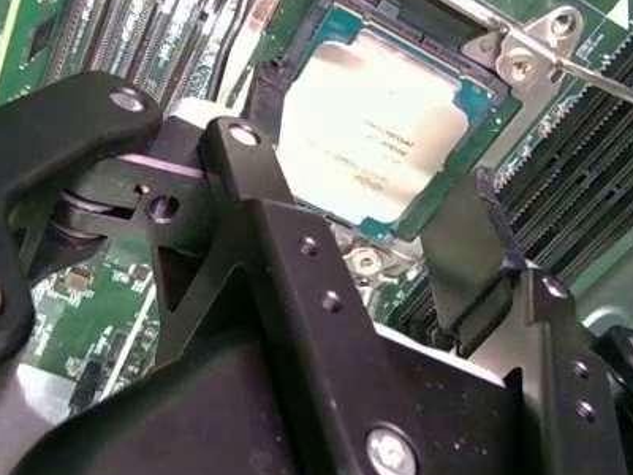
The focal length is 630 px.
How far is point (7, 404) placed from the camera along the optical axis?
6.5 cm

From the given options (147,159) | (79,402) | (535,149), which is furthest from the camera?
(79,402)

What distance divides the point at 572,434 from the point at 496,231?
51 millimetres

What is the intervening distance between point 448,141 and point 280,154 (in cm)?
4.2

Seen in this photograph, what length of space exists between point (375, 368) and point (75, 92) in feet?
0.206

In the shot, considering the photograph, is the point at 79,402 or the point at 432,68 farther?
the point at 79,402

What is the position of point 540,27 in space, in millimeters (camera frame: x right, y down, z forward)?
(53, -49, 143)

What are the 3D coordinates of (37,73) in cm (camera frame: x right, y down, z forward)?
(-6.7, -3.9, 14.6)

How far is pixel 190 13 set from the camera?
143 millimetres

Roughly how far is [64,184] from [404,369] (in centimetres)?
5.5

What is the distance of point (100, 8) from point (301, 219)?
0.288 feet

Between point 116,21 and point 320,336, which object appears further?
point 116,21

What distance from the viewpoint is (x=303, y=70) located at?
5.74 inches

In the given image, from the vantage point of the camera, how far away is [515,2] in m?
0.140

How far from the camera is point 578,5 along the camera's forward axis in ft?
0.460

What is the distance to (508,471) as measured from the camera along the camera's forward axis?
0.080 meters

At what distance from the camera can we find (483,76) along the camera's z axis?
148 mm

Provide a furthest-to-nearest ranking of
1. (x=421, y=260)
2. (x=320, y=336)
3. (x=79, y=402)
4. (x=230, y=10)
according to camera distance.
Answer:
(x=79, y=402)
(x=421, y=260)
(x=230, y=10)
(x=320, y=336)

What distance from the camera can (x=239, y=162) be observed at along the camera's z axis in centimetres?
10.0

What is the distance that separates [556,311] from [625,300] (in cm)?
8.9

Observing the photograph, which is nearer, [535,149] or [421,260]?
[535,149]

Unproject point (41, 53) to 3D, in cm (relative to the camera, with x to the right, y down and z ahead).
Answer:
(-6.3, -4.2, 14.0)

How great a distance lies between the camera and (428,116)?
0.151 m
